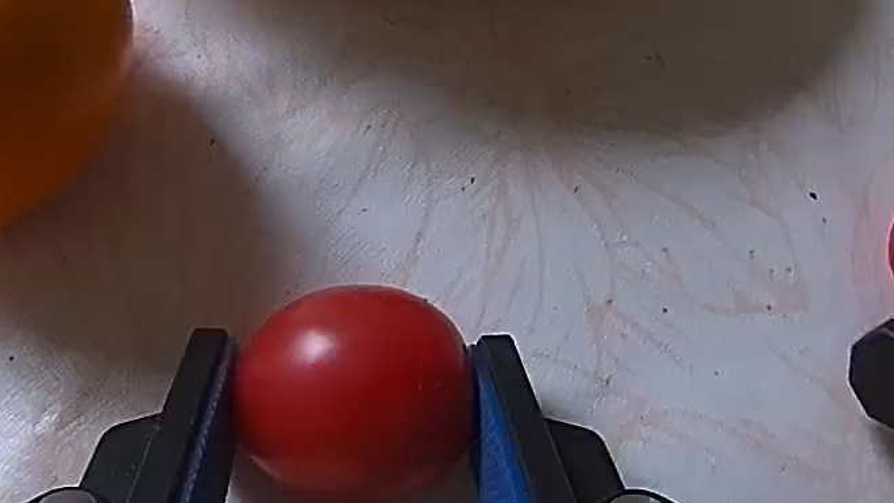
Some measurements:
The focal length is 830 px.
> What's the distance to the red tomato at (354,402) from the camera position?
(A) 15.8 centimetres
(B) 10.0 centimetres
(B)
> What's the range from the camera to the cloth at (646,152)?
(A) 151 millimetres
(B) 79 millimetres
(A)
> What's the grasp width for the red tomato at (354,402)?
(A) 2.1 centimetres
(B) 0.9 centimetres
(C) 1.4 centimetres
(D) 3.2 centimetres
(D)
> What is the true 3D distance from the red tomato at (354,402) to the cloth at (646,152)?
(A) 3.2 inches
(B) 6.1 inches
(A)
